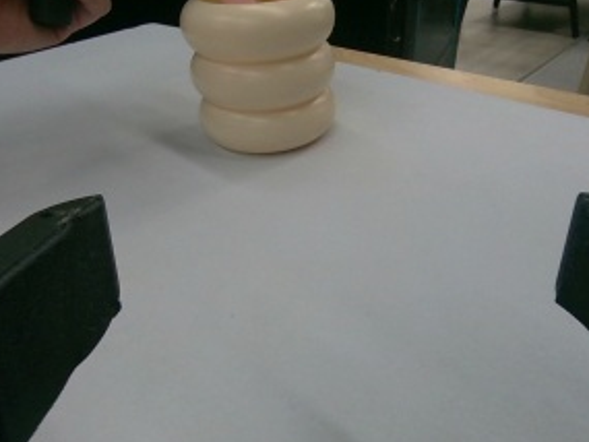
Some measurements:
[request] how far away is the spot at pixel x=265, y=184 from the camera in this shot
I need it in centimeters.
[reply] 28.8 cm
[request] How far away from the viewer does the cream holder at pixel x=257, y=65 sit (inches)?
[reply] 11.1 in
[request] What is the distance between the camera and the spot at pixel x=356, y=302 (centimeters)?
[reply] 20.3 cm
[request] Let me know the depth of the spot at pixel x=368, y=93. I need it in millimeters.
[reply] 401 mm
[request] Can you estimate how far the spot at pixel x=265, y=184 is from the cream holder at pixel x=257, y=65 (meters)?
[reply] 0.076 m
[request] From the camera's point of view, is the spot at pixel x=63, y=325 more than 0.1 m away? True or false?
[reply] False
